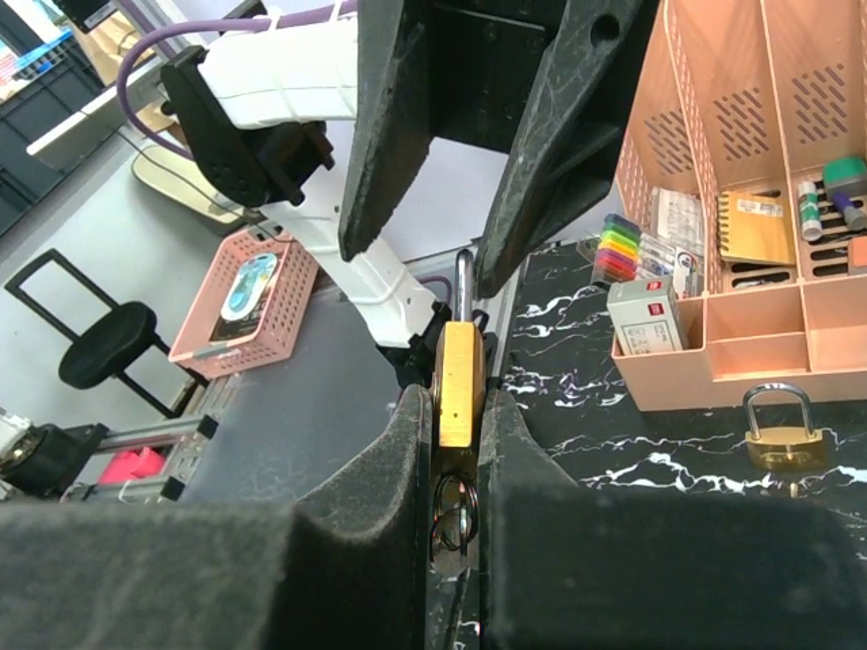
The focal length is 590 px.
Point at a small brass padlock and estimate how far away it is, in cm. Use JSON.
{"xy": [787, 447], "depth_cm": 46.5}
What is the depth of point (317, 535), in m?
0.039
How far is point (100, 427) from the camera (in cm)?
103.8
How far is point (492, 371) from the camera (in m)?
0.732
